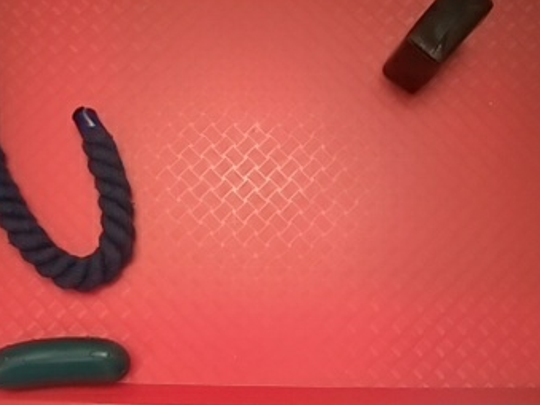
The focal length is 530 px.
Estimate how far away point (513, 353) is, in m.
0.267
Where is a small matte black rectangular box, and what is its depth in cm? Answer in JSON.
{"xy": [440, 32], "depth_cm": 24.4}
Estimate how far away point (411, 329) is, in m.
0.270
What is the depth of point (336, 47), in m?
0.286
